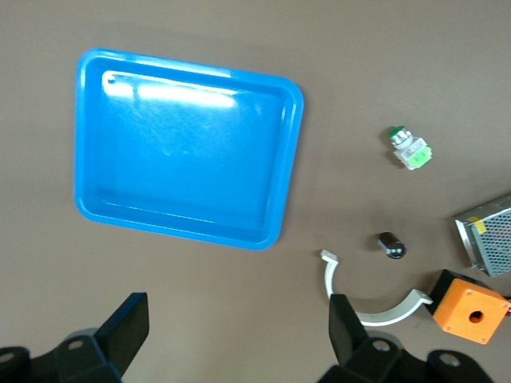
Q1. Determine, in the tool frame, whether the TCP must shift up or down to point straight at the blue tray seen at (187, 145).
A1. Go up.

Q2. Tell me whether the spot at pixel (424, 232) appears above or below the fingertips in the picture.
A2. In the picture, the spot at pixel (424, 232) is above the fingertips.

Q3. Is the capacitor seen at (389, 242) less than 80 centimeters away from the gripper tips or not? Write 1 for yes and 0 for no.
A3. 1

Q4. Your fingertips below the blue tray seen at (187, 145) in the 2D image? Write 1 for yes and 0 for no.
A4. 1.

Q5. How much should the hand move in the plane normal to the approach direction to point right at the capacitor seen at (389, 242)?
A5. Shift 0.210 meters right and 0.038 meters down.

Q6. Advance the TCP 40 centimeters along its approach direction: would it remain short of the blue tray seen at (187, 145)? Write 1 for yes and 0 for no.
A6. 0

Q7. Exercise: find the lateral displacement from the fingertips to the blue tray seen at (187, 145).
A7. Should be 0.102 meters left.

